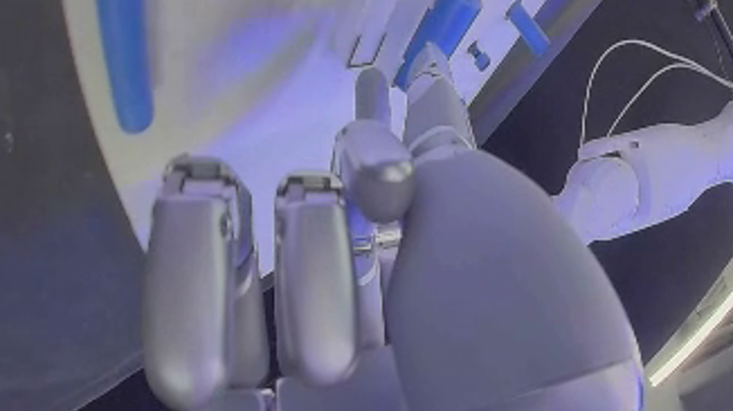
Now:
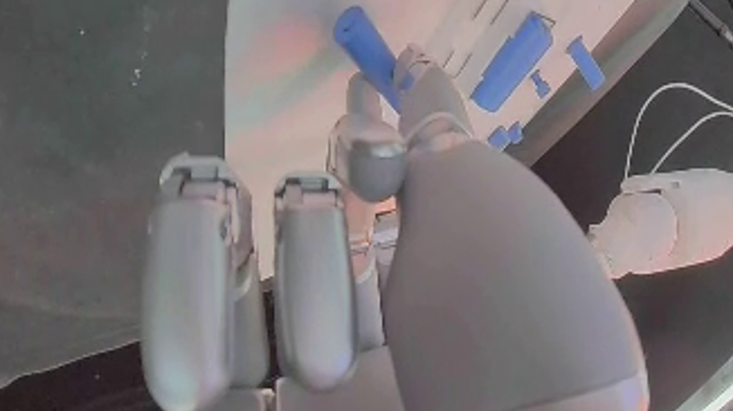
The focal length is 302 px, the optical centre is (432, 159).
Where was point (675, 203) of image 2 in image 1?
[635, 164]
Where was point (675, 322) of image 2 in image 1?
[644, 274]
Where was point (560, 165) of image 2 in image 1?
[511, 138]
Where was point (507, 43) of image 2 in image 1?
[426, 16]
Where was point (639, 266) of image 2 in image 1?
[604, 232]
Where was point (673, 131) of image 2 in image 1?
[626, 88]
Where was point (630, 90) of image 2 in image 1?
[580, 52]
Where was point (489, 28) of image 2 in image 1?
[401, 1]
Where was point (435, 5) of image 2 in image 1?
out of view
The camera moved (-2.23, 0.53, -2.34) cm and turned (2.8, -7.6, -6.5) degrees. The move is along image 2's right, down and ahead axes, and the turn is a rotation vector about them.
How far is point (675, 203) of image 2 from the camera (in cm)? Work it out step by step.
In image 1: (635, 164)
Lens distortion: too large to triangulate
Estimated depth ≈ 32.8 cm
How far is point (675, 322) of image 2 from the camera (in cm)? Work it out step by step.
In image 1: (644, 274)
Lens distortion: too large to triangulate
Estimated depth ≈ 73.9 cm
